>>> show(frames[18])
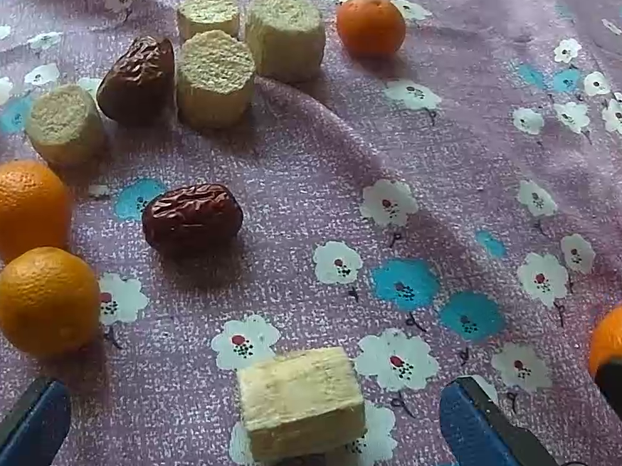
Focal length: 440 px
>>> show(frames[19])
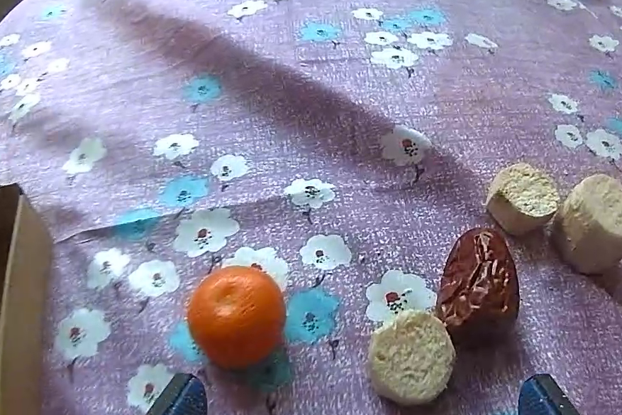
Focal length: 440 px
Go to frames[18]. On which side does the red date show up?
Left

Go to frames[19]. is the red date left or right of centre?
Right

